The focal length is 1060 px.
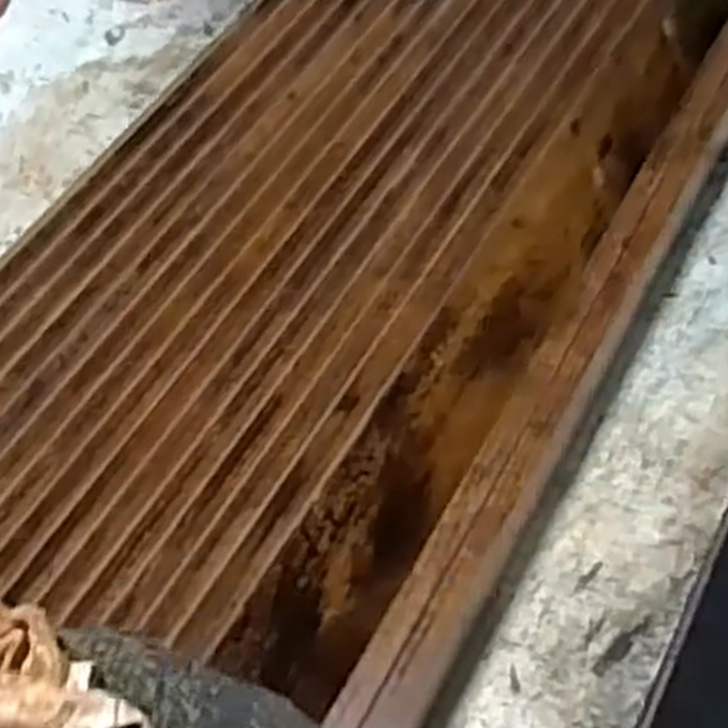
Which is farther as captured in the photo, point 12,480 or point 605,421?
point 605,421

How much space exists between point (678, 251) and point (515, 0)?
18.7 cm

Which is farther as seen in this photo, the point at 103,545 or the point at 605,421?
the point at 605,421

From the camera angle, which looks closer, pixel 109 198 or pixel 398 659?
pixel 398 659

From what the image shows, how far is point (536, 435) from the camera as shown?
47.2cm

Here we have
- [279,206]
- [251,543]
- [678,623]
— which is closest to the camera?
[251,543]

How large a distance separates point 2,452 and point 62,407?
34mm

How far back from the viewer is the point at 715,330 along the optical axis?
23.87 inches

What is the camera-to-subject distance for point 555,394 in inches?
19.05

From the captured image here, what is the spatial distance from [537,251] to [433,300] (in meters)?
0.08

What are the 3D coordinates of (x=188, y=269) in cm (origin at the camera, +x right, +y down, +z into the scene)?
(-9.1, -4.9, 55.0)

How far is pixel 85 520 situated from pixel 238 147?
234mm

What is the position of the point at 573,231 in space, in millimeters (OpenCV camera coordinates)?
(118, -75, 599)

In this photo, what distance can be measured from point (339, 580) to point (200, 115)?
286mm

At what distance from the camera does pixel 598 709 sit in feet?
1.60

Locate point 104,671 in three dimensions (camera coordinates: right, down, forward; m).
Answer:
(-0.068, 0.081, 0.280)

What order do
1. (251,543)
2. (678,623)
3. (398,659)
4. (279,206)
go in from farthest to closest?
(279,206)
(678,623)
(251,543)
(398,659)

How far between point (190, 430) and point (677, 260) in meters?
0.32

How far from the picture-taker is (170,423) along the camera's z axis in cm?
49.7

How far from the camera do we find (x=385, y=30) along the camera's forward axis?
2.136ft

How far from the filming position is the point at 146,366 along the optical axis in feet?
1.69

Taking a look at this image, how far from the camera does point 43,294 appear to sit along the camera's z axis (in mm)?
542

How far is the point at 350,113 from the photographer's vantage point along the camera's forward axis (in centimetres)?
61.0
